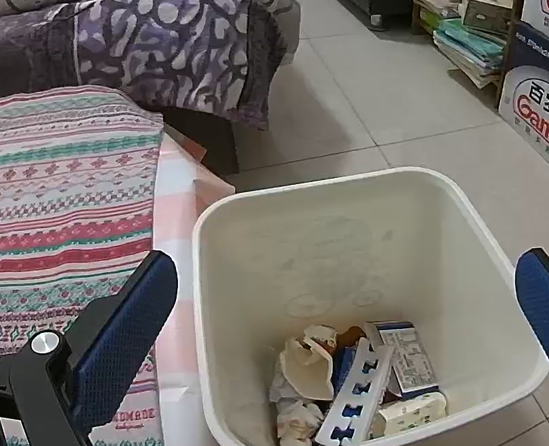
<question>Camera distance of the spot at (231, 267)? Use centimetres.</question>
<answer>37 cm.</answer>
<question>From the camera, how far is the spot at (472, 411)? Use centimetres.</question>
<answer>20 cm.</answer>
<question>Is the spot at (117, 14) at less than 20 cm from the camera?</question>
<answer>No.</answer>
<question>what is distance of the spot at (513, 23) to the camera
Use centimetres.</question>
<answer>68 cm.</answer>
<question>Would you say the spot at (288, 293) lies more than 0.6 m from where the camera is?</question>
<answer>No.</answer>
